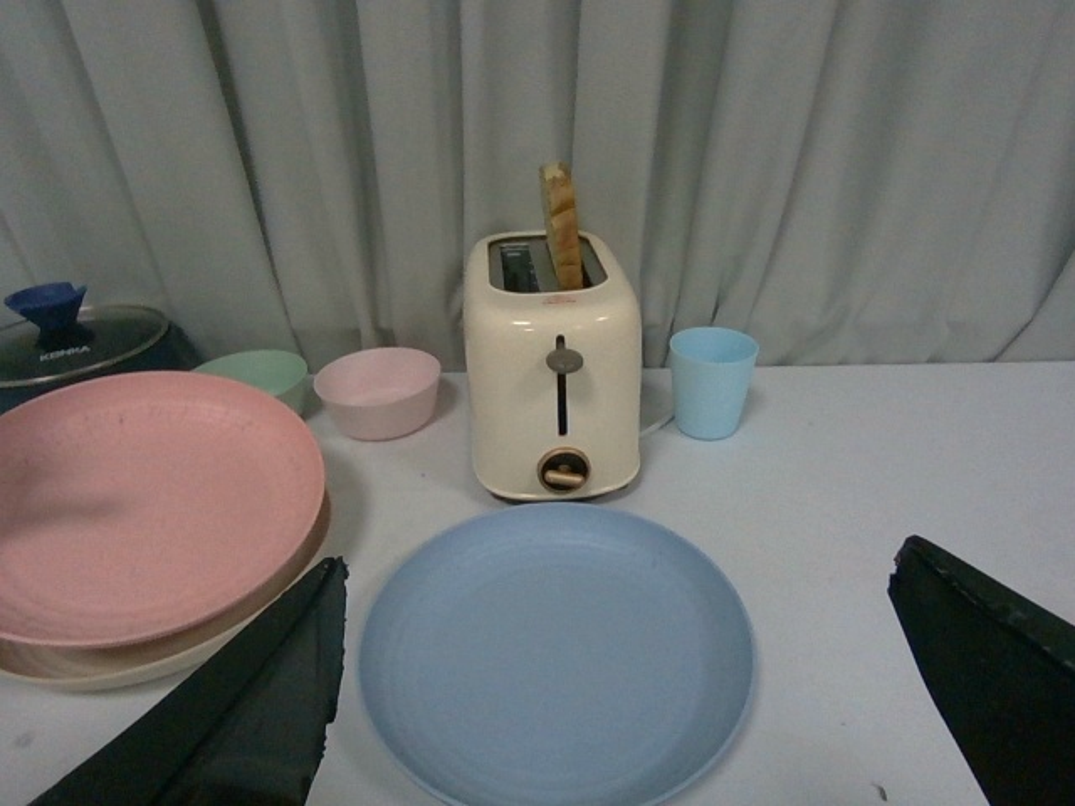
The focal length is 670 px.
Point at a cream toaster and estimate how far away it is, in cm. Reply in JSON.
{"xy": [555, 353], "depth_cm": 44.2}
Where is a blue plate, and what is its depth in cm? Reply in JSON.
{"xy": [558, 654], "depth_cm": 39.3}
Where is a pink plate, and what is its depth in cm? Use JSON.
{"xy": [162, 494], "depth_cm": 48.4}
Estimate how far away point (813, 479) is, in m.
0.55
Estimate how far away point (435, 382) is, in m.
0.62
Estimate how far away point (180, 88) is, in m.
0.55
